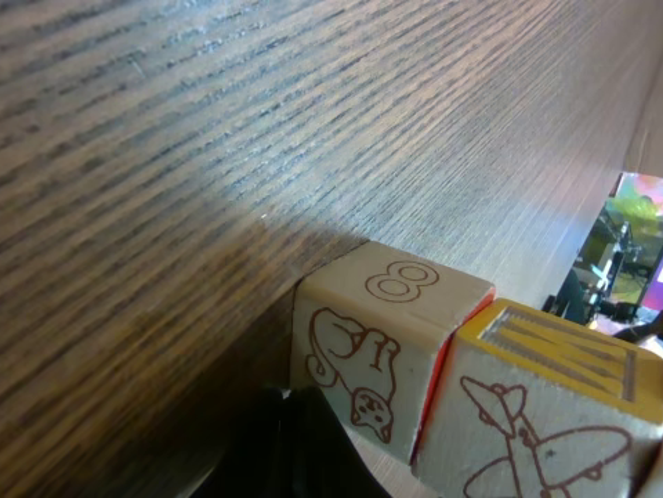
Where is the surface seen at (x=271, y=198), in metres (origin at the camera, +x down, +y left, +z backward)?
(-0.009, 0.010, -0.076)

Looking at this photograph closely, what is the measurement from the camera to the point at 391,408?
0.287ft

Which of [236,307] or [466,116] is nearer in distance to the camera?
[236,307]

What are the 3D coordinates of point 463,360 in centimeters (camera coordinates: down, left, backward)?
(1.9, -2.3, -8.0)

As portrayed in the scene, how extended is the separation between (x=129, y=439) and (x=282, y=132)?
54 mm

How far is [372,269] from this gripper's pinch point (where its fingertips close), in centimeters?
3.5

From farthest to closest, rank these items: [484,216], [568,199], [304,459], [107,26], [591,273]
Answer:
[591,273] > [568,199] > [484,216] > [304,459] > [107,26]

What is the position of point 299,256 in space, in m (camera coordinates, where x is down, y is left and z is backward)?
(0.002, 0.007, -0.088)

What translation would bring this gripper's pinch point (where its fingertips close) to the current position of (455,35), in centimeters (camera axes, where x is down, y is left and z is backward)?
(-8.6, -3.9, -1.7)

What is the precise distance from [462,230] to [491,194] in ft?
0.08

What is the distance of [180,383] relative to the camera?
0.07 metres

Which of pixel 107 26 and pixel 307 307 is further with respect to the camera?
pixel 307 307

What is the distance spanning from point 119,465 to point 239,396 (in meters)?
0.03

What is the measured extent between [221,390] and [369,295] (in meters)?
0.03

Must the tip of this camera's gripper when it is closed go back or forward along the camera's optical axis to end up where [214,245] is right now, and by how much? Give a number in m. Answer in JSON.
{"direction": "back", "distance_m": 0.026}

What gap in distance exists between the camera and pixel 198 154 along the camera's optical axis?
60mm

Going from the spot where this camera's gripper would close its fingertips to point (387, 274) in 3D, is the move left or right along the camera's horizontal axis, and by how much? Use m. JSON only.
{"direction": "right", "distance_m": 0.021}

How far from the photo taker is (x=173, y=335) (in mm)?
67

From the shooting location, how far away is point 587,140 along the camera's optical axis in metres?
0.35

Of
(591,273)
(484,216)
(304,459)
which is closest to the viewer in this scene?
(304,459)

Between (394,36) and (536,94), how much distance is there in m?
0.12

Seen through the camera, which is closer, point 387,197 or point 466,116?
point 387,197

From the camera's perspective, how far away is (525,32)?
0.15 meters

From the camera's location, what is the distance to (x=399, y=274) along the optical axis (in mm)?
96

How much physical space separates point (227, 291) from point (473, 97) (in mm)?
99

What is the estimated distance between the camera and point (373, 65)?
0.287 ft

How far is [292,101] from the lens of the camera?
0.237 feet
